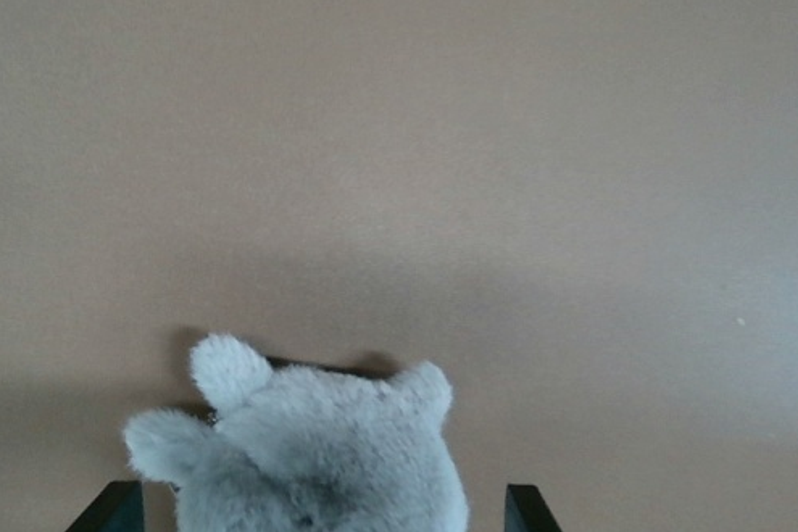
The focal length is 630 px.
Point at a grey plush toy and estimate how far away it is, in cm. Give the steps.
Location: (318, 503)
Endpoints: (176, 498), (466, 498)
Size in the image = 466 - 176 = 290 px
True size ≈ 8.6 cm
Depth = focal length * true size / size in the image = 630 * 8.6 / 290 = 18.7 cm
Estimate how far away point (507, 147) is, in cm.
24.1
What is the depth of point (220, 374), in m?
0.19
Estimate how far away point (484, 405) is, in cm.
25.3
